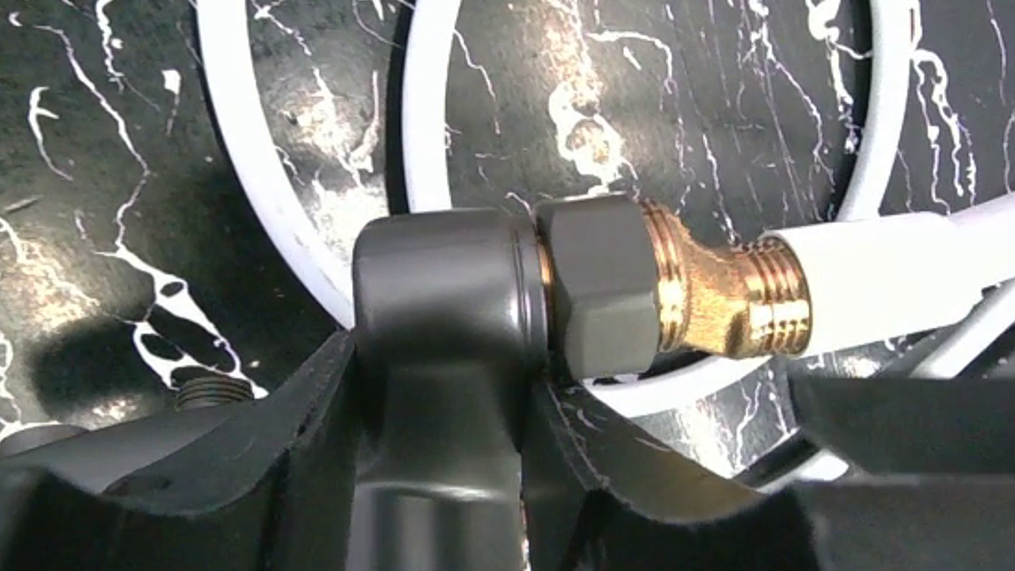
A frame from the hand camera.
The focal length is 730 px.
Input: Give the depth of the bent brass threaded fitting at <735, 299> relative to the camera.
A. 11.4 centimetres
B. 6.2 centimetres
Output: A
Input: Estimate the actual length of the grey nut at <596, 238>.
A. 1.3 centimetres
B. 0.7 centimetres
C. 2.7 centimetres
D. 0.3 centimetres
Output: C
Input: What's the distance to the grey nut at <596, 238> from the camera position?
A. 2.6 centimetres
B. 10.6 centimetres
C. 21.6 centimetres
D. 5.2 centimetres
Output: B
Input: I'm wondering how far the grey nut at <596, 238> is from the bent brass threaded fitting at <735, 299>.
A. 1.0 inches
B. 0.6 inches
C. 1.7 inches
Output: A
